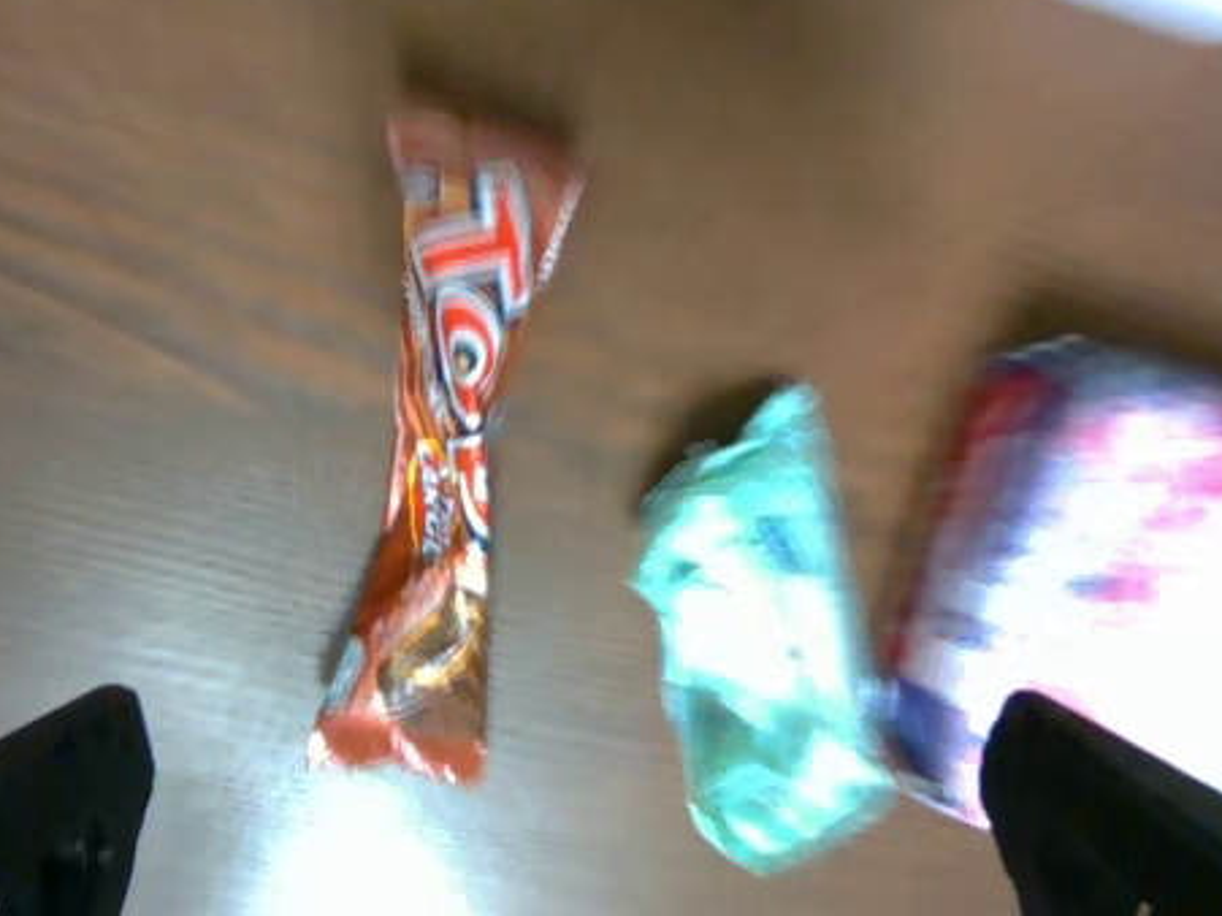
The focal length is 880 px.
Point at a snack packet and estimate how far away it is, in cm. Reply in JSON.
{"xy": [489, 180], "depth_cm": 21.0}
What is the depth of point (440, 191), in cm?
20.7
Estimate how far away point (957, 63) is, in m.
0.258
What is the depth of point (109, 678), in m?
0.239
